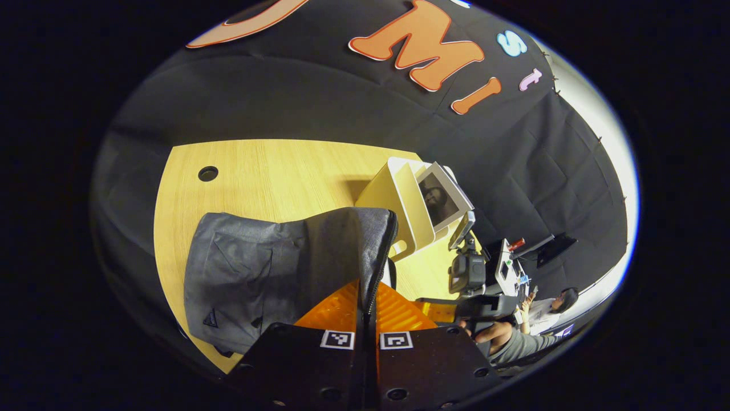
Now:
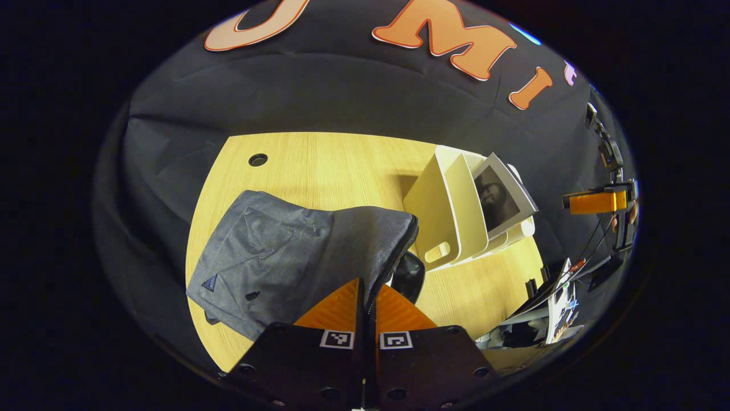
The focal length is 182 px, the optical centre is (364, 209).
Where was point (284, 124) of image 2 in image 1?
[233, 131]
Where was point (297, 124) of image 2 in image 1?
[246, 131]
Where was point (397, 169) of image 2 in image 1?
[345, 174]
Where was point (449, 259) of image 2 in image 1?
[406, 254]
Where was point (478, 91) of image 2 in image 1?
[425, 99]
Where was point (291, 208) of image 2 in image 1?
[262, 225]
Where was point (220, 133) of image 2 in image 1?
[164, 142]
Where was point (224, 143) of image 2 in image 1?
[169, 155]
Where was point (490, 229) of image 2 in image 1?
[435, 225]
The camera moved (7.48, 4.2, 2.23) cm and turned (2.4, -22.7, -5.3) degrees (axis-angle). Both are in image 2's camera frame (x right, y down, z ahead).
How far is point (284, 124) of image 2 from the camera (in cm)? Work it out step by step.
Same point in image 1: (233, 131)
Lens distortion: too large to triangulate
Estimated depth ≈ 47.1 cm
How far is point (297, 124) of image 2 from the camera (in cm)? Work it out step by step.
Same point in image 1: (246, 131)
Lens distortion: too large to triangulate
Estimated depth ≈ 48.7 cm
